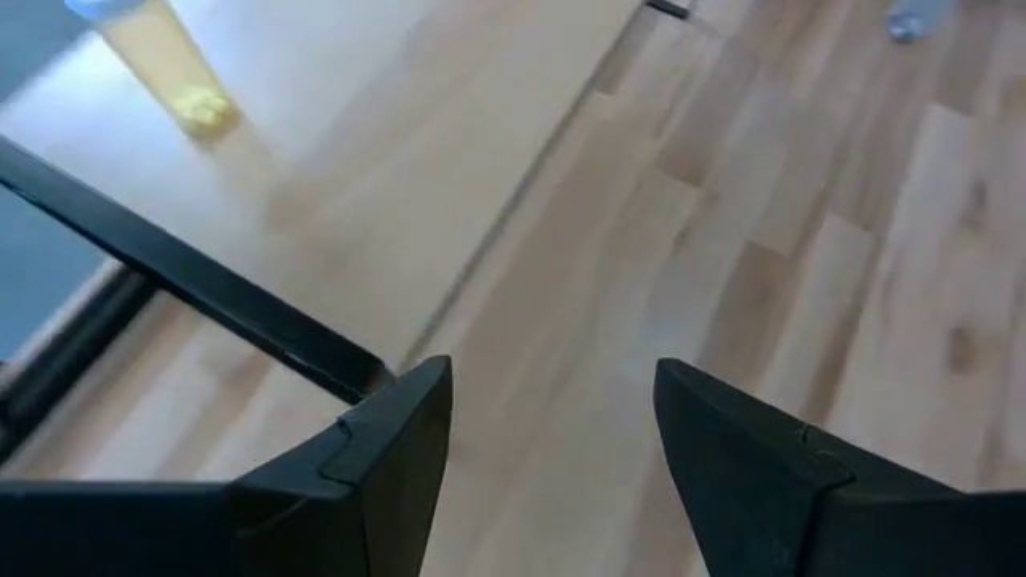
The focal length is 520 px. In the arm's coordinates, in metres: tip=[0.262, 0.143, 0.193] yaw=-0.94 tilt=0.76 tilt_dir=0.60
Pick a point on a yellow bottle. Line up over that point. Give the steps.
Yellow bottle: at (140, 26)
Spot straight below the gripper: (526, 469)
Offset right in the picture ≈ -0.129 m
Offset up in the picture ≈ 0.115 m
Picture right, in the arm's axes = (cos(yaw), sin(yaw)) = (cos(-0.94), sin(-0.94)) = (0.590, -0.808)
Picture up, in the arm's axes = (-sin(yaw), cos(yaw)) = (0.808, 0.590)
Move = offset right · picture right + offset up · picture up = -0.129 · (0.590, -0.808) + 0.115 · (0.808, 0.590) = (0.017, 0.172) m
Target = tip + move = (0.262, 0.143) + (0.017, 0.172) = (0.279, 0.315) m
Distance to move = √(0.017² + 0.172²) = 0.173 m
Lined up before the move (within 0.02 m)? 0.173 ≥ 0.02, so no
